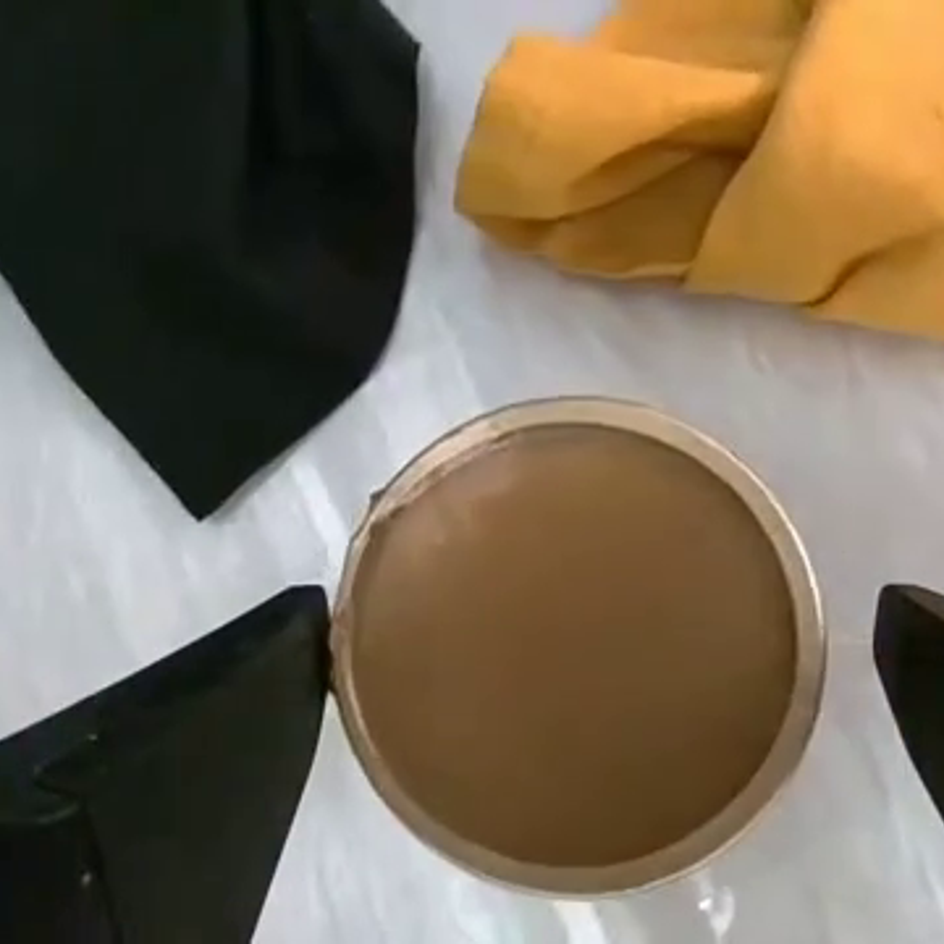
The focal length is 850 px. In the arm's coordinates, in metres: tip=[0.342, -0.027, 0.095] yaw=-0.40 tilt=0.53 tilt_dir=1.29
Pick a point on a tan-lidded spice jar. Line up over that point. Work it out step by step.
Tan-lidded spice jar: pixel (578, 643)
Spot straight below the gripper: (612, 620)
Gap right in the picture ≈ -0.004 m
Gap up in the picture ≈ -0.003 m
Picture right, in the arm's axes = (cos(yaw), sin(yaw)) = (cos(-0.40), sin(-0.40)) = (0.921, -0.389)
Picture up, in the arm's axes = (-sin(yaw), cos(yaw)) = (0.389, 0.921)
Move = gap right · picture right + gap up · picture up = -0.004 · (0.921, -0.389) + (-0.003) · (0.389, 0.921) = (-0.005, -0.001) m
New position = tip + move = (0.342, -0.027) + (-0.005, -0.001) = (0.337, -0.028) m
Length of the move = √((-0.005)² + (-0.001)²) = 0.005 m
Lined up before the move (within 0.02 m)? 0.005 < 0.02, so yes
